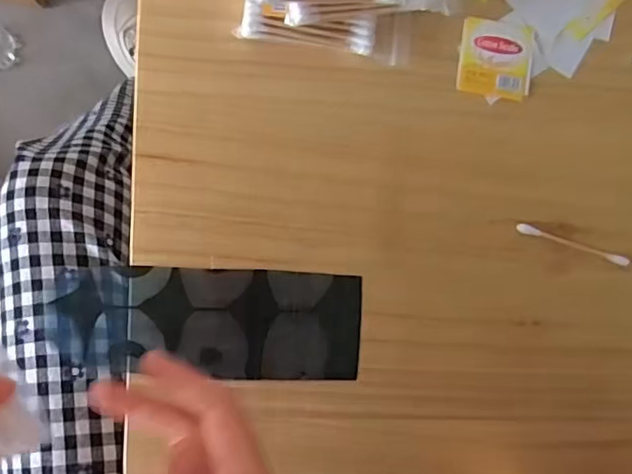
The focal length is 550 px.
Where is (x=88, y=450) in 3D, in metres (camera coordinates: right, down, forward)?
(-0.131, 0.122, 0.305)

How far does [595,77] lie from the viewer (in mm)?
344

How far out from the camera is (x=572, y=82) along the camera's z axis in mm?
341

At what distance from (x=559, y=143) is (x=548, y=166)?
14mm

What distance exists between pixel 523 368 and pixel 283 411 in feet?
0.482

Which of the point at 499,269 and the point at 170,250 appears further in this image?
the point at 499,269

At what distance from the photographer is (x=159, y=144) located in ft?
0.957

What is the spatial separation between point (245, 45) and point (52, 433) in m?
0.242

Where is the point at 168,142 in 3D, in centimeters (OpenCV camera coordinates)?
(-8.2, -5.2, 29.2)

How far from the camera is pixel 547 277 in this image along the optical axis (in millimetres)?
340

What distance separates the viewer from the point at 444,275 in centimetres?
32.6

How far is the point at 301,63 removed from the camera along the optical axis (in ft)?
0.979

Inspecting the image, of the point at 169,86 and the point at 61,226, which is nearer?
the point at 169,86

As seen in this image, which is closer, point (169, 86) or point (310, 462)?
point (169, 86)

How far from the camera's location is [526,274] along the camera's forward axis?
33.6 cm

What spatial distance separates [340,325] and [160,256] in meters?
0.109

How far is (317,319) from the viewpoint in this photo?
1.033 feet

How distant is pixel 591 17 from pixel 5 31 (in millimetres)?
742

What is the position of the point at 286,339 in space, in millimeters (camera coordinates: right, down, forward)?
(-18, 58, 311)

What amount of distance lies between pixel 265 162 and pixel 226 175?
2.3 centimetres

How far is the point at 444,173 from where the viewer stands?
12.77 inches
